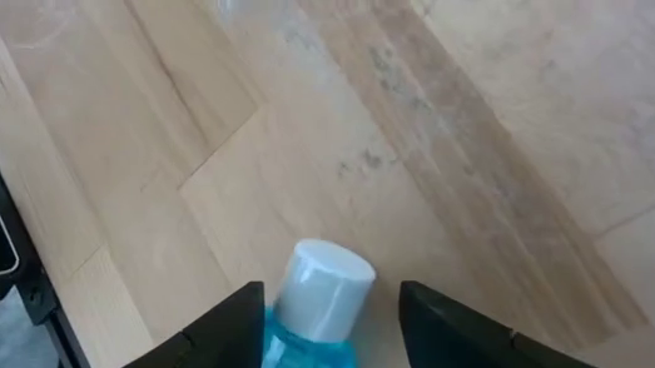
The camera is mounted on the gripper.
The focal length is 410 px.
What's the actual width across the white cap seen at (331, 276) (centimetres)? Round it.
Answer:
approx. 2 cm
